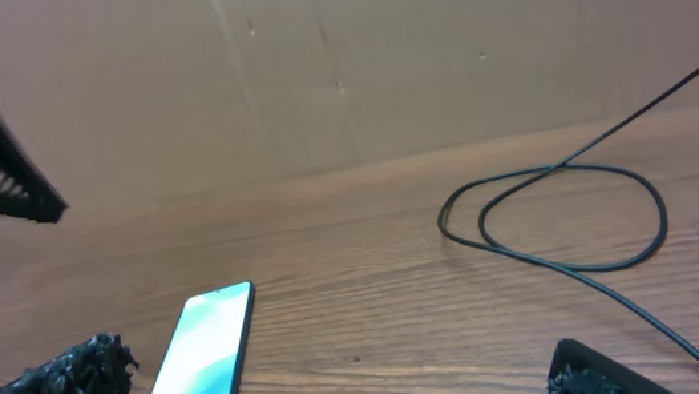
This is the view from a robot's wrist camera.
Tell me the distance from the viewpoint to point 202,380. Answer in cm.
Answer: 34.1 cm
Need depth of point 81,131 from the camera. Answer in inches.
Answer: 28.7 in
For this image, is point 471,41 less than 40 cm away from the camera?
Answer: no
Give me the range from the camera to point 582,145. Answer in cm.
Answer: 51.1 cm
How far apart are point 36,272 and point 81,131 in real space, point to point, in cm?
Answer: 24.3 cm
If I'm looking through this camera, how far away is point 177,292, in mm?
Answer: 481 mm
